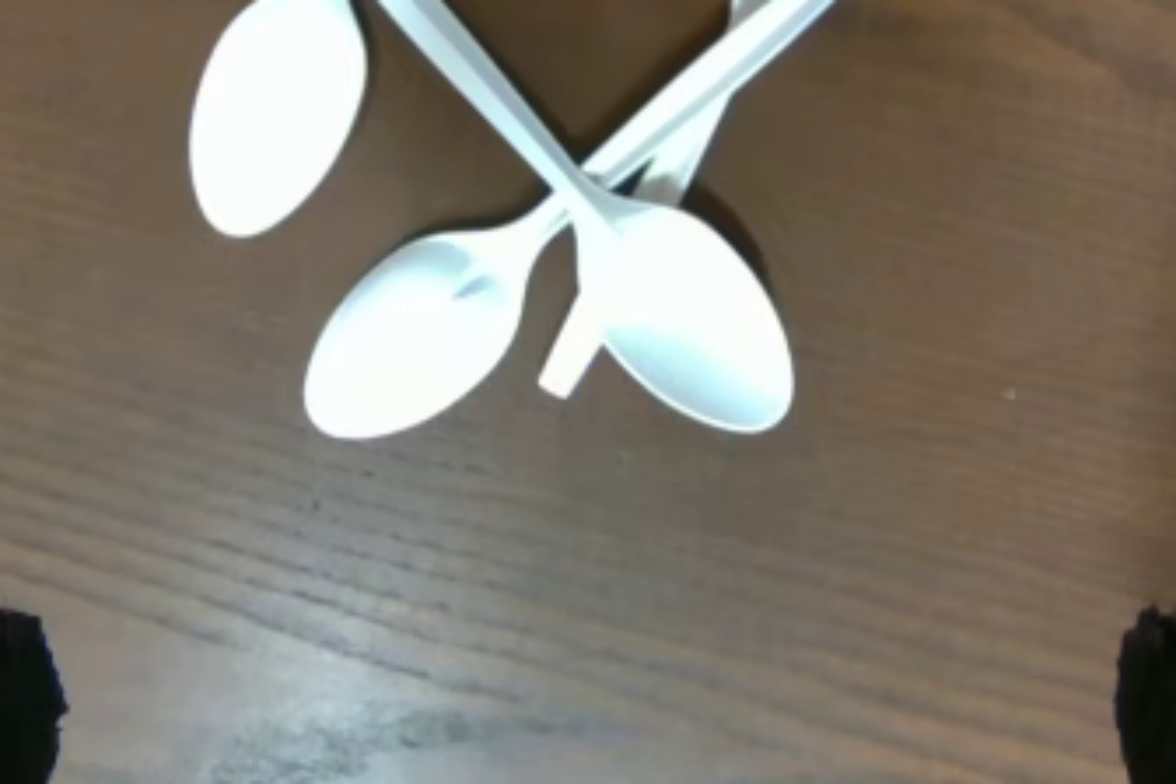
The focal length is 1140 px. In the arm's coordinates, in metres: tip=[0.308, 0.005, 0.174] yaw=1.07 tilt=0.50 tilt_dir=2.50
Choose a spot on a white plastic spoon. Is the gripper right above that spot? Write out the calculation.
White plastic spoon: at (414, 341)
Going straight down, the gripper lands at: (509, 438)
Offset right in the image ≈ -0.023 m
Offset up in the image ≈ 0.024 m
Image right, in the arm's axes = (cos(yaw), sin(yaw)) = (cos(1.07), sin(1.07)) = (0.480, 0.877)
Image up, in the arm's axes = (-sin(yaw), cos(yaw)) = (-0.877, 0.480)
Move = offset right × image right + offset up × image up = -0.023 × (0.480, 0.877) + 0.024 × (-0.877, 0.480) = (-0.032, -0.009) m
Target = tip + move = (0.308, 0.005) + (-0.032, -0.009) = (0.276, -0.004) m
Distance to move = √((-0.032)² + (-0.009)²) = 0.033 m
Lined up (within 0.02 m)? 0.033 ≥ 0.02, so no
